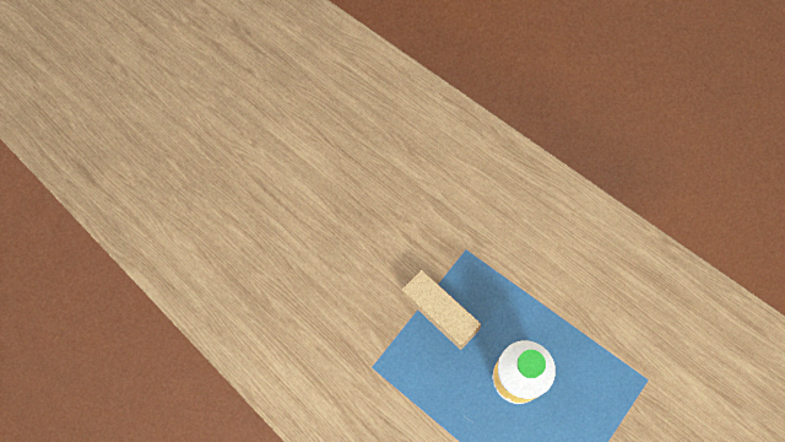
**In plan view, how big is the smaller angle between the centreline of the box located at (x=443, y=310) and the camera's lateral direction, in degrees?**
45

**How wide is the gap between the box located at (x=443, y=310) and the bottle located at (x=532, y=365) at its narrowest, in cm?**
5

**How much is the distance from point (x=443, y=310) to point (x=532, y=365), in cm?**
17

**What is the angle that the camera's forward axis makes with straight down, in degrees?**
22

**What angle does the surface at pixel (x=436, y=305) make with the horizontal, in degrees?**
0

